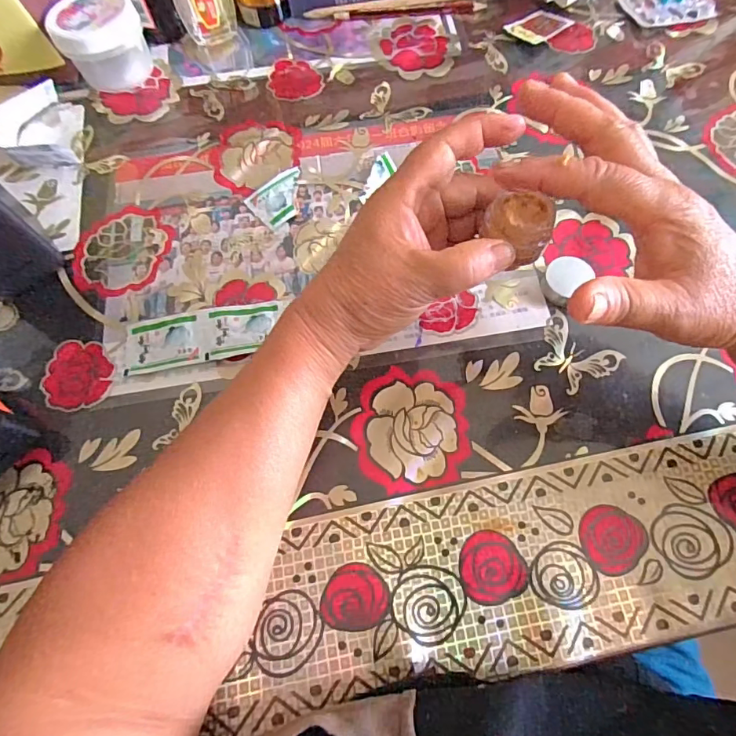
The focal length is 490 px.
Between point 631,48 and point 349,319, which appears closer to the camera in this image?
point 349,319

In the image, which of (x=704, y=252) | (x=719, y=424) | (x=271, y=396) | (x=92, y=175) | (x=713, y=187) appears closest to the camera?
(x=704, y=252)

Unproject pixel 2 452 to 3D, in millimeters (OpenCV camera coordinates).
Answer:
(-214, 49, 307)

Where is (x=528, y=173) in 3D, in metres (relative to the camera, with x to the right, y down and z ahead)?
(0.071, -0.086, 0.209)

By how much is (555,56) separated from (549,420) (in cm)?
33.0

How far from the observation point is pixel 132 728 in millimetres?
207

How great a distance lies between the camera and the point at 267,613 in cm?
27.4

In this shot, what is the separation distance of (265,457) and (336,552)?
0.08m

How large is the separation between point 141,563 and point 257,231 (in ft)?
0.78

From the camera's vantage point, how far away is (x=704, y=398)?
11.72 inches

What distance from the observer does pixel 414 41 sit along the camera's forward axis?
0.43 meters

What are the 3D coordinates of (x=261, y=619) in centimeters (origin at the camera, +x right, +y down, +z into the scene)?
(-5.6, 13.5, 27.3)

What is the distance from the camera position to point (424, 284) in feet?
0.74

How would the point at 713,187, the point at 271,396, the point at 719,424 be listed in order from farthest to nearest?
the point at 713,187 → the point at 719,424 → the point at 271,396

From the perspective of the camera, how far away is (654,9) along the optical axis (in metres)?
0.42

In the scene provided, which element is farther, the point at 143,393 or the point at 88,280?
the point at 88,280

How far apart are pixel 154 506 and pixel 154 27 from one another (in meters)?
0.43

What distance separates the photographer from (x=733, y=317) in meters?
0.20

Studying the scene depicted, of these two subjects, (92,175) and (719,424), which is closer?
(719,424)

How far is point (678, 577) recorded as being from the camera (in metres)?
0.26

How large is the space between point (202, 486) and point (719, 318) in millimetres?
240

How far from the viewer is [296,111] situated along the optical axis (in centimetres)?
40.9
